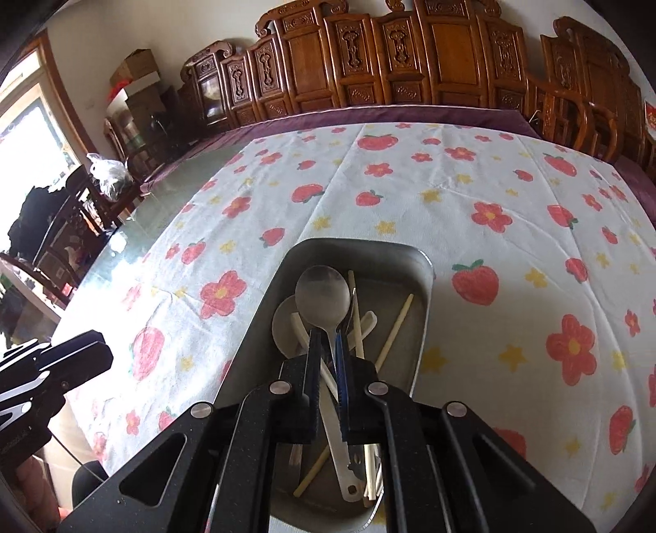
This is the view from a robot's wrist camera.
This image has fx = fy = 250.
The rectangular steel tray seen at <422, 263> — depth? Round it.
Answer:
18cm.
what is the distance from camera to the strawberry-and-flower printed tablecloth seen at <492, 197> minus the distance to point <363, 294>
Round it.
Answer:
4cm.
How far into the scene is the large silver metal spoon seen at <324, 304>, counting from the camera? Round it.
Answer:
19cm.
